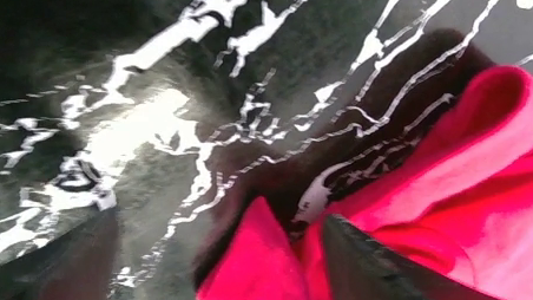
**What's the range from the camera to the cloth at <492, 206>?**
197 millimetres.

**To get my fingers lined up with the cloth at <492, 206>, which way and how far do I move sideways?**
Right 117 millimetres.

